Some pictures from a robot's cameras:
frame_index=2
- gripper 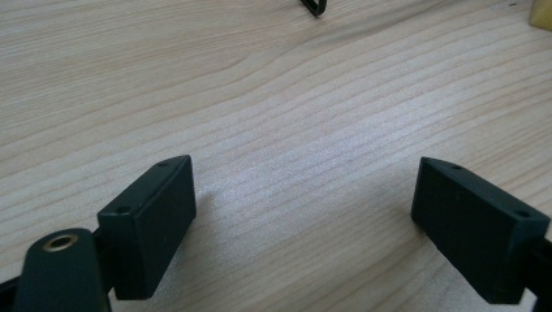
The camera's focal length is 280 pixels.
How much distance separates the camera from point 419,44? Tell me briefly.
Maybe 0.145 metres.
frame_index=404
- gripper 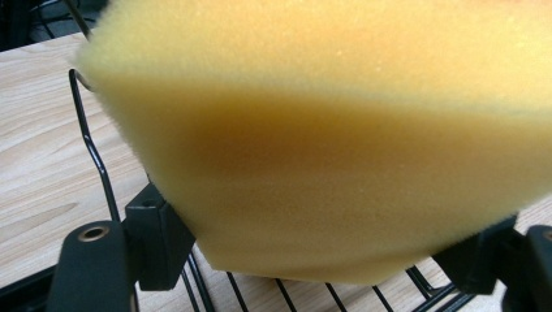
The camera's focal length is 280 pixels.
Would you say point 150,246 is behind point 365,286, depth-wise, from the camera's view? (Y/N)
N.
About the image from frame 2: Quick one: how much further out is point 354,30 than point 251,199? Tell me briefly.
About 0.045 metres further away.
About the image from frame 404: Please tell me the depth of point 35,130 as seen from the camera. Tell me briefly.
Looks like 0.203 metres.
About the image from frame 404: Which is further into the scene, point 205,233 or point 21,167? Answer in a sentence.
Point 21,167 is deeper.
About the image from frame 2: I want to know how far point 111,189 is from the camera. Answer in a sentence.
I'd estimate 0.107 metres.
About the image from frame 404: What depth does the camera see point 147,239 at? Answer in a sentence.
Its depth is about 0.069 metres.
